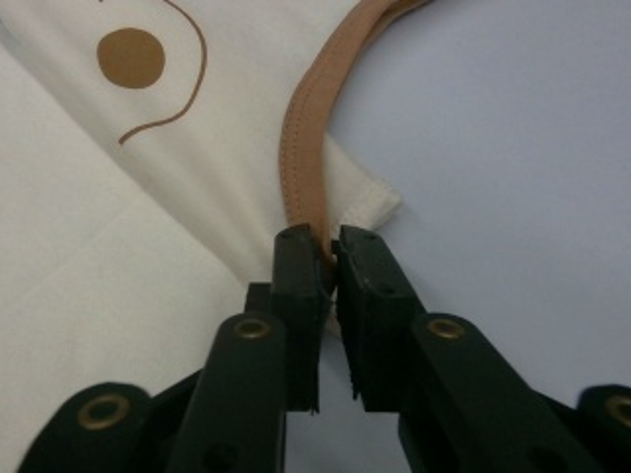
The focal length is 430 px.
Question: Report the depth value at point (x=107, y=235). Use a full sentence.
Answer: Point (x=107, y=235) lies at roughly 0.120 m from the camera.

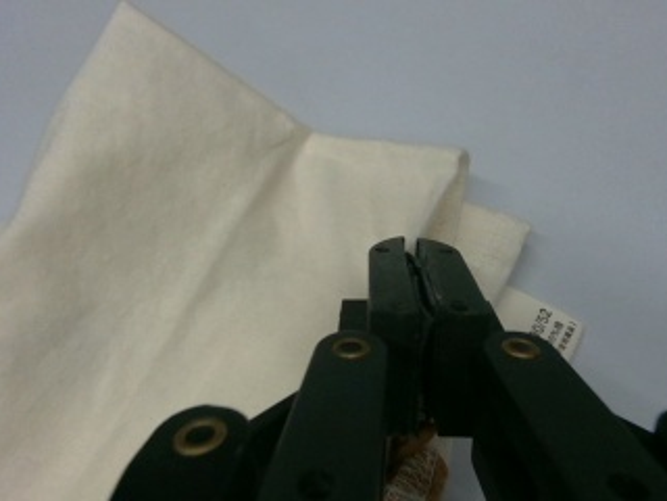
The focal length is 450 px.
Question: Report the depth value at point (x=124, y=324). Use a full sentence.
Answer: Point (x=124, y=324) lies at roughly 0.106 m from the camera.

